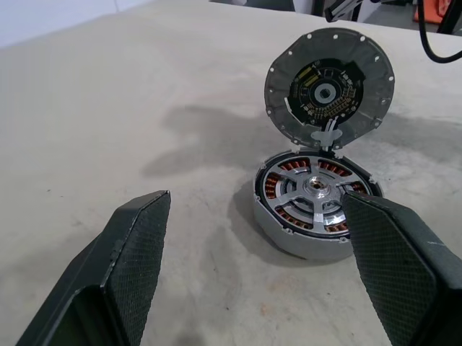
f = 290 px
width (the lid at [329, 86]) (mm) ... 88
